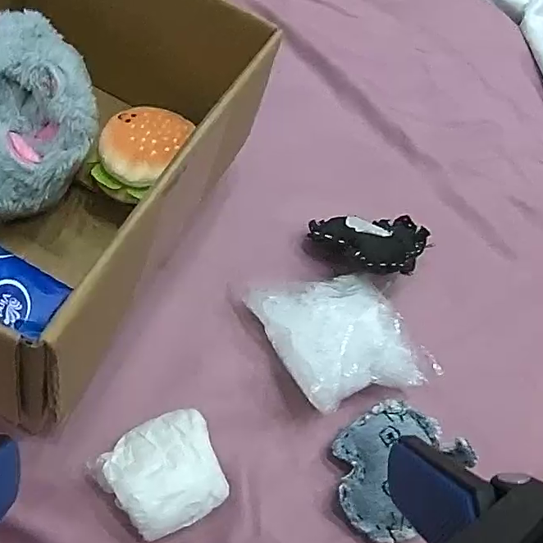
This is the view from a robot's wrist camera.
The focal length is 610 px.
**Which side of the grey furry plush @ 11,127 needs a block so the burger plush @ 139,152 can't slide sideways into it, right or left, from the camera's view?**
right

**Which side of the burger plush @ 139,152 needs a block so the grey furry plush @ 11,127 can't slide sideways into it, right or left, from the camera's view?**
left

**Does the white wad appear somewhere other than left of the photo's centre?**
no

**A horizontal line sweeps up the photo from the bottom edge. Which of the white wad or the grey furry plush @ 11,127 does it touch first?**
the white wad

